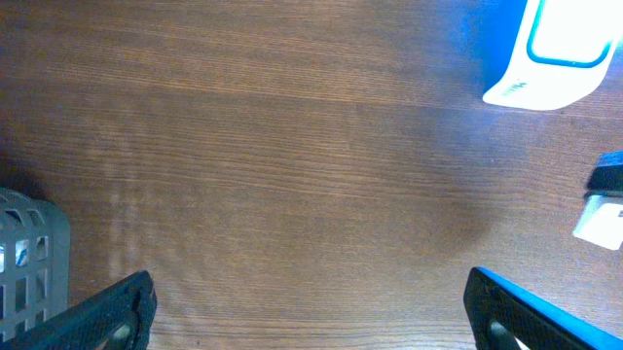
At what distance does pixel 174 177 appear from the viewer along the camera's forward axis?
0.35 meters

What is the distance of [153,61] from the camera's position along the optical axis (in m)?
0.35

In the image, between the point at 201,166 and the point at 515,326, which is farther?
the point at 201,166

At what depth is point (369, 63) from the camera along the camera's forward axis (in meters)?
0.35

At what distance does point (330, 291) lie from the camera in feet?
1.12

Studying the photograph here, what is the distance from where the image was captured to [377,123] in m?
0.35

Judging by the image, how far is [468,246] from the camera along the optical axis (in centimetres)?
34.6

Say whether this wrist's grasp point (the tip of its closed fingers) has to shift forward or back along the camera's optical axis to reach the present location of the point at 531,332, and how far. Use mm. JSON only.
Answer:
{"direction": "back", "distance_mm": 28}

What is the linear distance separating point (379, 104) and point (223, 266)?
0.25 metres

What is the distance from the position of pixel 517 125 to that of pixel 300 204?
0.26 metres

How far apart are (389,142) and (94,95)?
332mm

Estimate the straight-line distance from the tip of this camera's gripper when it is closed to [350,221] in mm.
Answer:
255

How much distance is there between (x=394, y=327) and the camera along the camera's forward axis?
0.34 meters

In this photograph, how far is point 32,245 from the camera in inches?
11.21

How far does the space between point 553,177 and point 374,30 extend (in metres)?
0.26

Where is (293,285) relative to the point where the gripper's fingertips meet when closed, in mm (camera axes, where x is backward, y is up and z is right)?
(-247, -85, -20)

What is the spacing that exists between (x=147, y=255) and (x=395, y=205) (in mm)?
276

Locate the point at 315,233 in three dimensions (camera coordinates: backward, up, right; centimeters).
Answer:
(-34.5, -6.3, 0.3)

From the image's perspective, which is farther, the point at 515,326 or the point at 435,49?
the point at 435,49

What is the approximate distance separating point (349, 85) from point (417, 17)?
4.31 inches

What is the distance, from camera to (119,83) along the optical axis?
1.148 ft

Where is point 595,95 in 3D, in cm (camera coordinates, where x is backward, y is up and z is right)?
(-35.4, 9.1, 32.0)

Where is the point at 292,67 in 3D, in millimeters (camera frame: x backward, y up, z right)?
(-352, 121, -23)

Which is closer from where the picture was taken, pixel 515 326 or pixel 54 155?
pixel 515 326

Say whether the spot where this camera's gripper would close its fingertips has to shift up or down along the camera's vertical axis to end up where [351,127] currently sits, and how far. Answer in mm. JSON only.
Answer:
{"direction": "up", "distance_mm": 87}
